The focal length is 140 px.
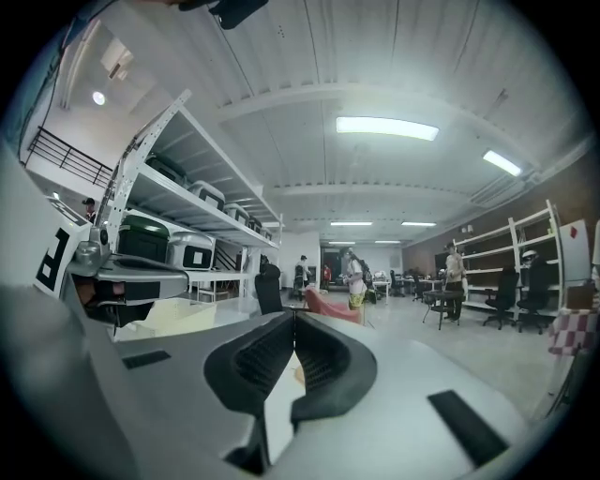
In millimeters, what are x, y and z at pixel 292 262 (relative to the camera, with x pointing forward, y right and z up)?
(5649, -158, -877)

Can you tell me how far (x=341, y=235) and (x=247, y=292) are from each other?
461.9cm

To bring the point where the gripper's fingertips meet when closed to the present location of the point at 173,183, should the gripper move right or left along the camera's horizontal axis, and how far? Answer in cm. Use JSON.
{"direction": "left", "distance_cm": 58.5}

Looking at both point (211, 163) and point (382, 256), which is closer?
point (211, 163)

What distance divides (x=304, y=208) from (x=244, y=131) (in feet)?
8.729

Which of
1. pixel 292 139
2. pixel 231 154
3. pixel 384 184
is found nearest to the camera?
pixel 292 139

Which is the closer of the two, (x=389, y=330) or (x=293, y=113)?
(x=293, y=113)

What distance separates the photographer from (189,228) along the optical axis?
121.8 cm

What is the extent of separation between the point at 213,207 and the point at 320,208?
3451 millimetres

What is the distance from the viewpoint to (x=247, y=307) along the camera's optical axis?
157.6cm

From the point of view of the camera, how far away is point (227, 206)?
3.969 ft

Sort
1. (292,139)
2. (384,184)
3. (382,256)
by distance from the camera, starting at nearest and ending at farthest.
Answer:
(292,139) < (384,184) < (382,256)

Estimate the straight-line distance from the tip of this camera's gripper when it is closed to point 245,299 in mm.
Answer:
2153

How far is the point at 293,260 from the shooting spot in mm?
5663

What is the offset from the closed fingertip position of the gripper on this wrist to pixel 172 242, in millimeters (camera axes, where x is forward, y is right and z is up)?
(647, -796, 46)

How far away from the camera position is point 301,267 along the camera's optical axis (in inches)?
215.23

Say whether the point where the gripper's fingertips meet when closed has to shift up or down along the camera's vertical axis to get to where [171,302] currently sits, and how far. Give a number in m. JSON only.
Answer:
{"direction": "down", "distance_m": 0.234}

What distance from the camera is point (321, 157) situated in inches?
82.06

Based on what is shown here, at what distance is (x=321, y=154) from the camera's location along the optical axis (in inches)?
79.75

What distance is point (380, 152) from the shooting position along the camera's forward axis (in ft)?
5.902

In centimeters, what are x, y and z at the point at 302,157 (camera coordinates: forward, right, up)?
(211.4, 10.5, 138.1)

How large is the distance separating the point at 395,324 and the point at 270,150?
3990 millimetres

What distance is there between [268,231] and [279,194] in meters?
1.289

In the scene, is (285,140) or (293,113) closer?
(293,113)

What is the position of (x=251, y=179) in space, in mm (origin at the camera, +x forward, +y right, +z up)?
(2750, -924, 1293)

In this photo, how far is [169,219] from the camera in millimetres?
983

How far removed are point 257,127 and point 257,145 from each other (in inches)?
13.61
